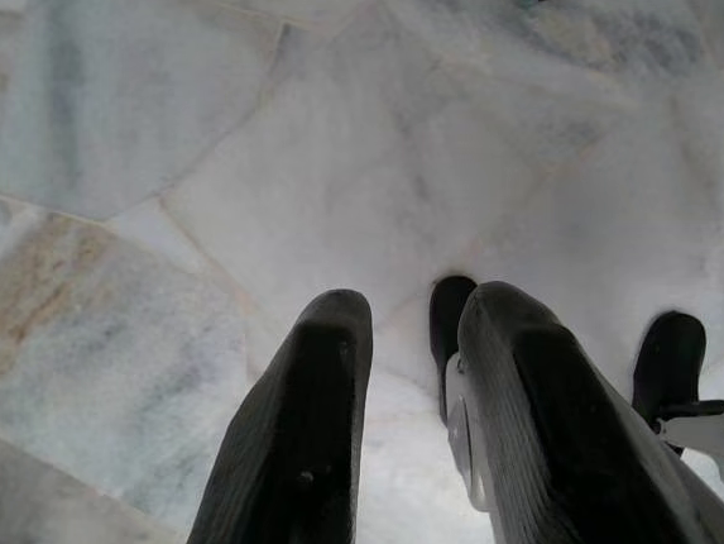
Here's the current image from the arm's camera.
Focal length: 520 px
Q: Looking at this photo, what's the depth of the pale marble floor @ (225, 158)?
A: 679 millimeters
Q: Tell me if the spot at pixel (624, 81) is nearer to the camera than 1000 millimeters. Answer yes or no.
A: yes
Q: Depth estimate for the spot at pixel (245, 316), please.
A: 679 millimeters
